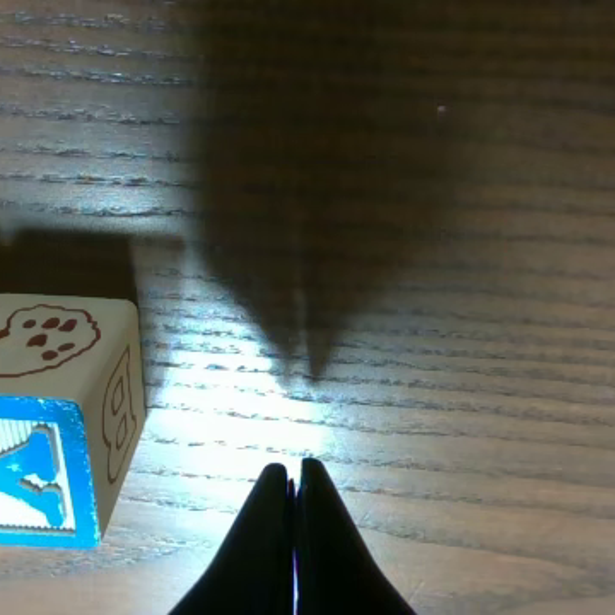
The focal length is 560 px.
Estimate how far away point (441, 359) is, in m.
0.105
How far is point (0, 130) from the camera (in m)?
0.087
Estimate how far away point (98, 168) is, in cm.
9.0
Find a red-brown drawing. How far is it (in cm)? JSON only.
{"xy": [46, 333], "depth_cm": 8.9}
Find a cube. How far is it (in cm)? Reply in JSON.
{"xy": [9, 407], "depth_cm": 7.6}
